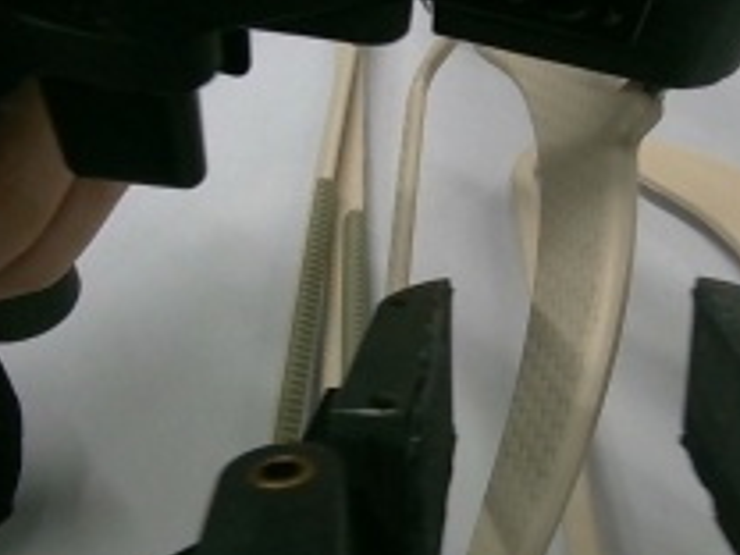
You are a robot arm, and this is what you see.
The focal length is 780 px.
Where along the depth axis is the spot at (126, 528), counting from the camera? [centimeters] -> about 21.2 centimeters
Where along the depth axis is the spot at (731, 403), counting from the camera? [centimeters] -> about 8.0 centimeters
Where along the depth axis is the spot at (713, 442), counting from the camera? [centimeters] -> about 8.6 centimeters
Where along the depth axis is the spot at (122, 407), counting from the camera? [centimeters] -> about 24.1 centimeters
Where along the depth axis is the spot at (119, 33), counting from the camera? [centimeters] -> about 7.4 centimeters
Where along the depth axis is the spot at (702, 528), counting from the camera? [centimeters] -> about 13.8 centimeters
